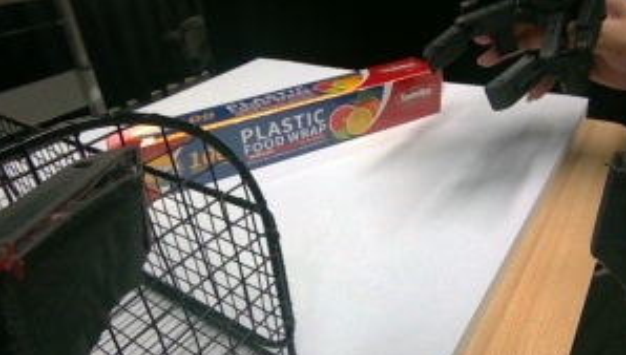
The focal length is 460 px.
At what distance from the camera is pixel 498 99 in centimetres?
31.7

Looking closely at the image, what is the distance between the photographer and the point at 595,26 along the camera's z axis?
0.317m

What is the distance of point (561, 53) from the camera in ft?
1.017

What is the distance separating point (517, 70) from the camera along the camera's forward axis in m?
0.312

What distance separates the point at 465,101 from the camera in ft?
1.748

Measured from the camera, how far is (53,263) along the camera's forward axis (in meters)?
0.064

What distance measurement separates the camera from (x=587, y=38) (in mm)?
313

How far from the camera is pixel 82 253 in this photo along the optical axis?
6.9cm

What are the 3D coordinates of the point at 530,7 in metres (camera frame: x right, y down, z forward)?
(0.173, -0.135, 0.347)

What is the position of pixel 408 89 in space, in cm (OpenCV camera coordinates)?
(10.2, -9.4, 47.7)

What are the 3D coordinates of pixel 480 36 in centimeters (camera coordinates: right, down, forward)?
(14.7, -12.4, 38.9)

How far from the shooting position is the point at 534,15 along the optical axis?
348 mm
